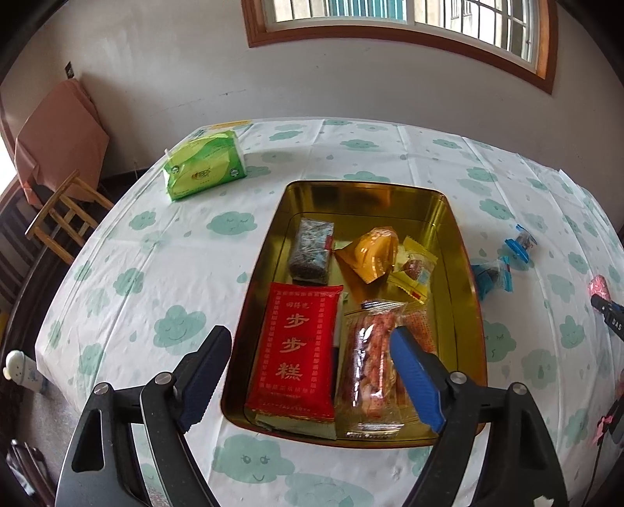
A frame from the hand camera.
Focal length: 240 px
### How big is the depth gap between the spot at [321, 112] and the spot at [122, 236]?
72.6 cm.

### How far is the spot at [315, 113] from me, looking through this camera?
105.0 cm.

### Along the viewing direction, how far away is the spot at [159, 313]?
22.5 cm.

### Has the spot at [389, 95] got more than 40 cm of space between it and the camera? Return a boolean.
True

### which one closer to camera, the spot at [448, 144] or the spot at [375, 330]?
The spot at [375, 330].

